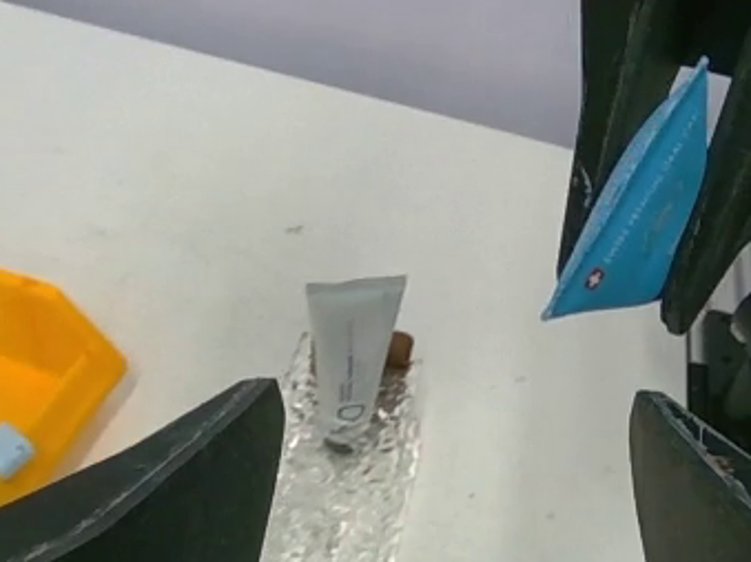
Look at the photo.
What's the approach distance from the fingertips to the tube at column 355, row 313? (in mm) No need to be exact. 189 mm
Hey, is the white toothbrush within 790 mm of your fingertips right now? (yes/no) Yes
